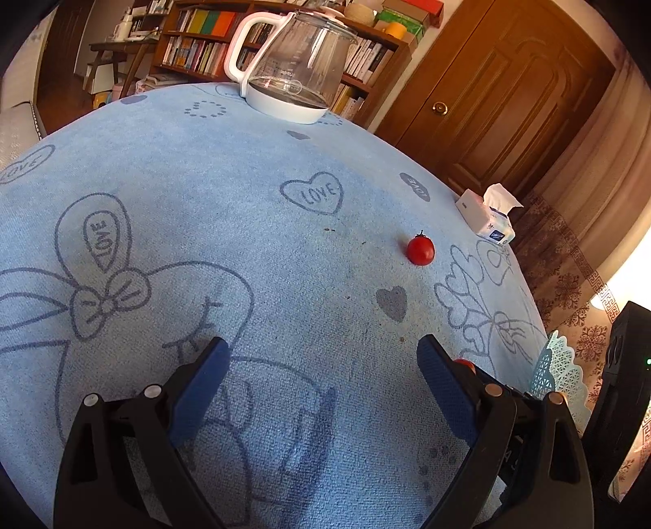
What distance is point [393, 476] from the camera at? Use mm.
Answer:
About 100 mm.
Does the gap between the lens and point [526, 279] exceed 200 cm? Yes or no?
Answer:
no
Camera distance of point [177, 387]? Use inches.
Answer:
I'd say 2.7 in.
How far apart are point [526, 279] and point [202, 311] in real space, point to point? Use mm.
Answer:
Looks like 1100 mm.
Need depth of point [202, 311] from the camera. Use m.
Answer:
It's roughly 0.118 m from the lens.
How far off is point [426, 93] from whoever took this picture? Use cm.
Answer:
91.1 cm from the camera.
